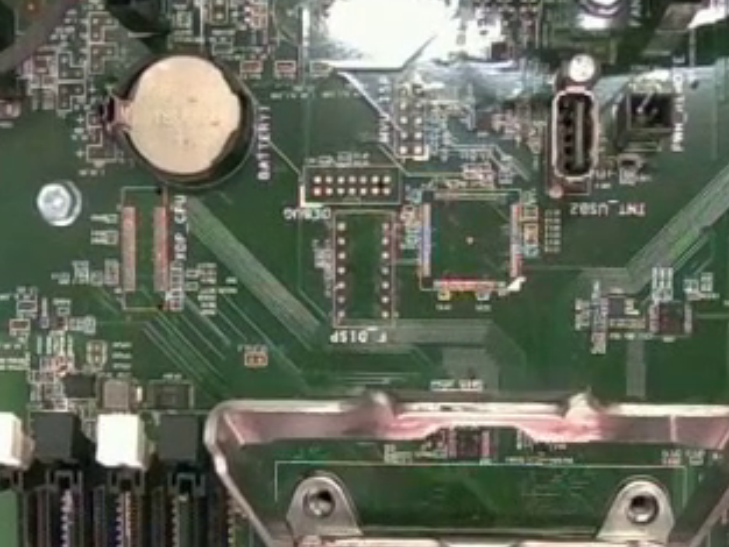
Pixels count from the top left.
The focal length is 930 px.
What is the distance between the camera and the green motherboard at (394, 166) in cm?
Roughly 16.5cm.
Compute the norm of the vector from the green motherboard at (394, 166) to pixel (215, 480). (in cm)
Roughly 6.4cm.
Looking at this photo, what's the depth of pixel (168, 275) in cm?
Roughly 16.9cm.
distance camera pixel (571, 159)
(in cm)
Roughly 15.1cm.
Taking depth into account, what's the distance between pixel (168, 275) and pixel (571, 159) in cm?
Roughly 7.3cm.
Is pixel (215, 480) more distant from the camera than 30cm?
No.
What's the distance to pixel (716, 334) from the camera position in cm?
Roughly 15.6cm.
